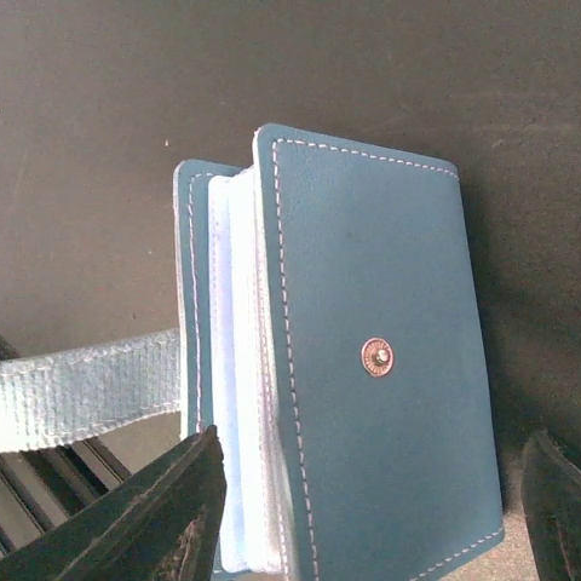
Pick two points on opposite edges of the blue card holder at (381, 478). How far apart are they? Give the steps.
Physical size ≈ 7.9 cm
Edges: (183, 370), (481, 338)
Size in pixels = sqrt((481 - 183)^2 + (370 - 338)^2) = 300 px
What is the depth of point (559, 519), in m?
0.08
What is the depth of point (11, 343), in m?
0.26
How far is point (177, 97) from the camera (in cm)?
21.2
